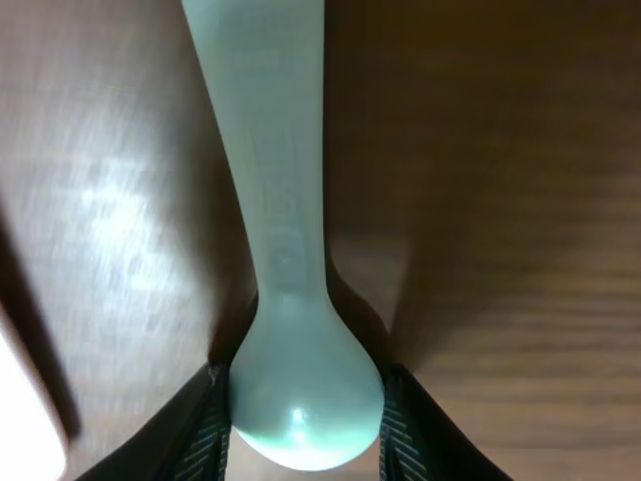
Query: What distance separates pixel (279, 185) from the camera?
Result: 7.0 cm.
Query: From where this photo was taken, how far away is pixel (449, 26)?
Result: 6.3 cm.
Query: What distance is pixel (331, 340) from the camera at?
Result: 8.6 cm.
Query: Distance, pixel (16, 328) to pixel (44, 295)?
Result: 1.2 cm.
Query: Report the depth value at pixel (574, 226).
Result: 8.2 cm.
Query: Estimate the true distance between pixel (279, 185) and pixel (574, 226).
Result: 5.5 cm.
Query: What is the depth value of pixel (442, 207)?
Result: 7.8 cm.
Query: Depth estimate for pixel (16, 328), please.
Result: 8.6 cm.
